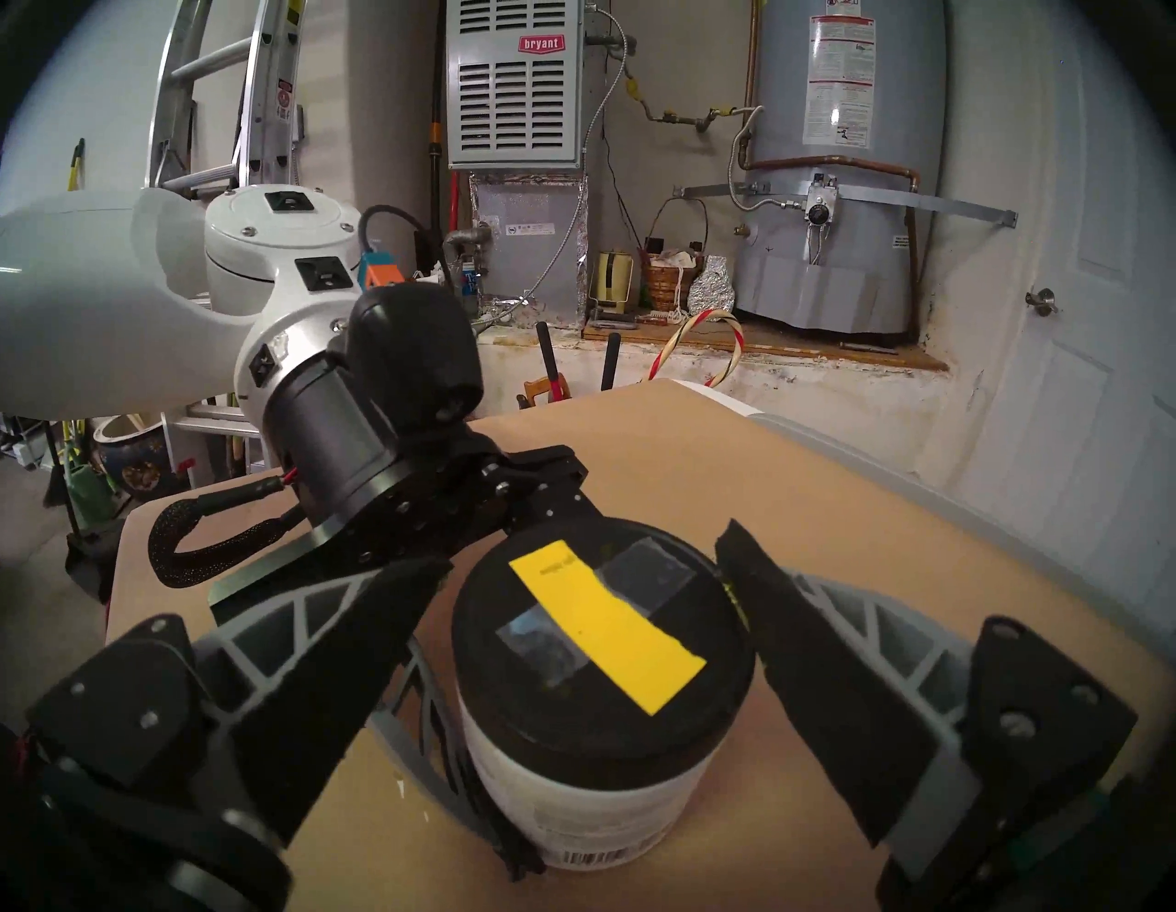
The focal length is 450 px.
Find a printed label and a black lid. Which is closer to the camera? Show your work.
Printed label: at (540, 226), depth: about 130.9 cm
Black lid: at (573, 729), depth: about 7.7 cm
Compare the depths: 7.7 < 130.9
Answer: black lid
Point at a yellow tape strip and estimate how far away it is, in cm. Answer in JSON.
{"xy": [647, 663], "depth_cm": 8.9}
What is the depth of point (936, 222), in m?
1.24
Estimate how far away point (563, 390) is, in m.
1.25
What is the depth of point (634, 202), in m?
1.64
